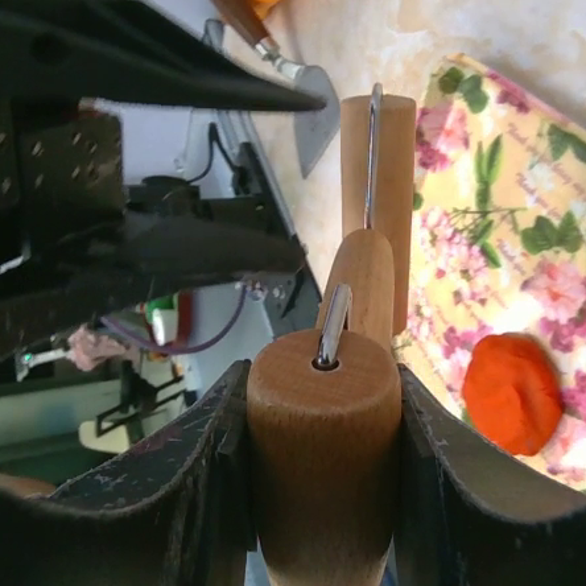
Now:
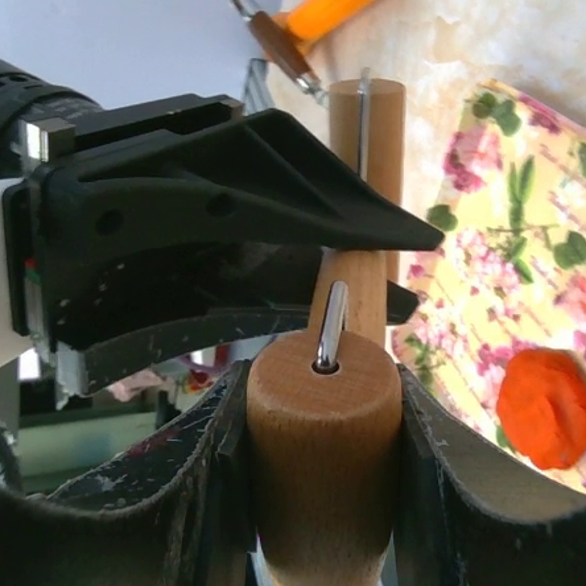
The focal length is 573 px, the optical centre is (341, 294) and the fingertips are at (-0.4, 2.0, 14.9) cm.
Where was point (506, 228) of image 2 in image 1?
[472, 210]
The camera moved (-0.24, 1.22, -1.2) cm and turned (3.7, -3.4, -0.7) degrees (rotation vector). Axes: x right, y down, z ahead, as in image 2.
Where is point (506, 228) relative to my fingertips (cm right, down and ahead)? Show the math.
In image 1: (472, 210)
Lens distortion: small
Corrected for the turn = (472, 210) rotated by (-3.7, 3.4, 0.7) degrees = (508, 248)
Parallax in y = 248 − 228 = 20 px
Pixels from centre = 248 − 294 = -46 px
Depth = (focal length × move down − pixels from centre × move ahead) ÷ parallax = (573 × 1.22 − (-46) × (-1.2)) ÷ 20 = (699.06 − 55.2) ÷ 20 = 643.86 ÷ 20 = 32.2 cm
Right of the camera = (x − centre x) × depth ÷ focal length = (506 − 341) × 32.2 ÷ 573 = 9.3 cm
Down from the camera = (y − centre y) × depth ÷ focal length = (228 − 294) × 32.2 ÷ 573 = -3.7 cm
Offset = (right, down, depth) − fingertips = (9.3, -3.7, 32.2) − (-0.4, 2.0, 14.9) = (9.7, -5.7, 17.3) cm
Would the fingertips close on that exact spot? no
